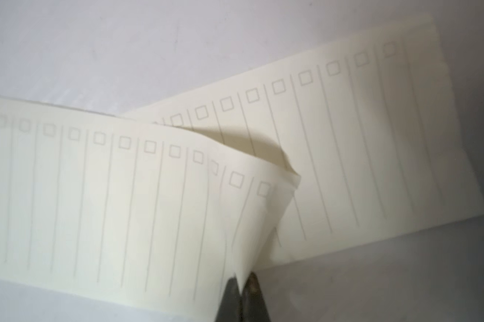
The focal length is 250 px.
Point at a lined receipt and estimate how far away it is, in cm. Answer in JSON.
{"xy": [124, 211], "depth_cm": 9.7}
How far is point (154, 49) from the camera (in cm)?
8.9
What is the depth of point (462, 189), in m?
0.092
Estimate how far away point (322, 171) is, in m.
0.093
